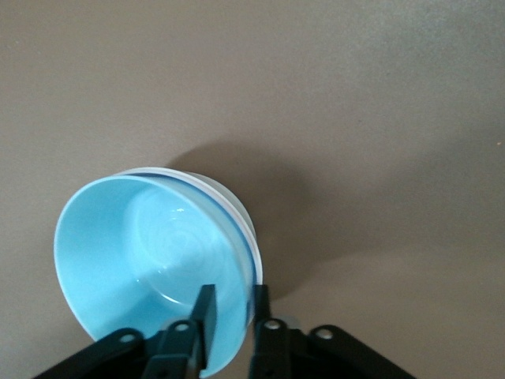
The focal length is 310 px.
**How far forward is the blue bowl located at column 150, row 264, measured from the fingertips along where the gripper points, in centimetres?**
About 4.7 cm.

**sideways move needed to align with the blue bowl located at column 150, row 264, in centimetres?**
6.0 cm to the left.

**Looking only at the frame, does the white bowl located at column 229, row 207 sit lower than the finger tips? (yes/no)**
No.

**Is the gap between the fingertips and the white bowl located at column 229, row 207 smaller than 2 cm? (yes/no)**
No.

